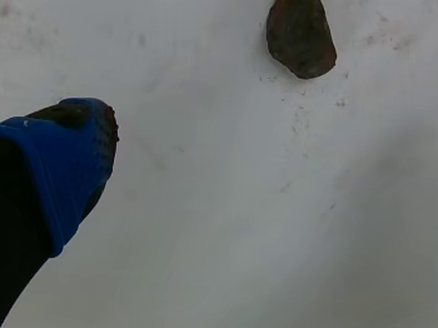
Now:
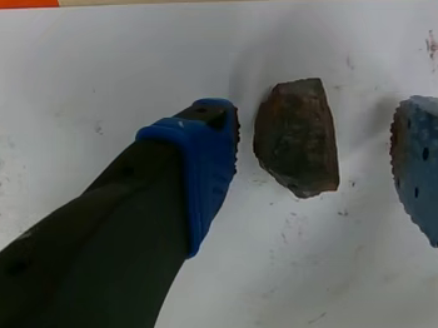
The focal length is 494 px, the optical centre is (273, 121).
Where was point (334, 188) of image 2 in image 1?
[332, 71]
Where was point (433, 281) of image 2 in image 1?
[419, 164]
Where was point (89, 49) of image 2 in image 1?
out of view
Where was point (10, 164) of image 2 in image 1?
[71, 77]
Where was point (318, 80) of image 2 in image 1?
out of view
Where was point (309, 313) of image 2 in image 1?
[320, 205]
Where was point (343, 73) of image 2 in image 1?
out of view
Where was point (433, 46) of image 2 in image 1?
out of view
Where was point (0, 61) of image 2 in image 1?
out of view
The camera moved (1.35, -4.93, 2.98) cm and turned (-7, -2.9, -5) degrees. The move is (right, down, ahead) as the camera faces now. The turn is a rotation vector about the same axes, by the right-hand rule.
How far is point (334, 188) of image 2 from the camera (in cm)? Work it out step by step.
Match in image 1: (332, 71)
Lens distortion: small
With the camera's turn undone = (332, 71) rotated by (7, 2.9, 5) degrees = (366, 15)
Disparity in y = 15 − 188 = -173 px
Pixels from centre = 15 − 121 = -106 px
Depth = (focal length × move down − pixels from centre × move ahead) ÷ disparity = (494 × (-4.93) − (-106) × 2.98) ÷ (-173) = (-2435.42 − (-315.88)) ÷ (-173) = -2119.54 ÷ (-173) = 12.3 cm
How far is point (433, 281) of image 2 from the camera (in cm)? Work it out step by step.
Match in image 1: (419, 164)
Lens distortion: small
With the camera's turn undone = (419, 164) rotated by (7, 2.9, 5) degrees = (444, 118)
Disparity in y = 118 − 281 = -163 px
Pixels from centre = 118 − 121 = -3 px
Depth = (focal length × move down − pixels from centre × move ahead) ÷ disparity = (494 × (-4.93) − (-3) × 2.98) ÷ (-163) = (-2435.42 − (-8.94)) ÷ (-163) = -2426.48 ÷ (-163) = 14.9 cm
